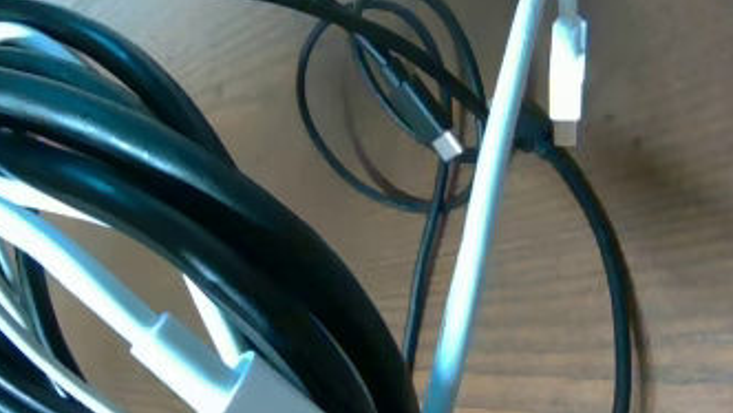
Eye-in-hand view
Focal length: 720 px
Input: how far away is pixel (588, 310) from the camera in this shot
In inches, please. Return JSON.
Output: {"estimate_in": 9.2}
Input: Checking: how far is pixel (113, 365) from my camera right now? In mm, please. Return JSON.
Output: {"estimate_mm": 494}
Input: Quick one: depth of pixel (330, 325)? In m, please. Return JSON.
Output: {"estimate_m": 0.087}
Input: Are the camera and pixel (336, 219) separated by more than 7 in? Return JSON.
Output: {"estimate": true}
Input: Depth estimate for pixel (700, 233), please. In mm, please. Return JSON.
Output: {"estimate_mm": 211}
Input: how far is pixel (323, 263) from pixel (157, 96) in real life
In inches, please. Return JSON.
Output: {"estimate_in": 1.4}
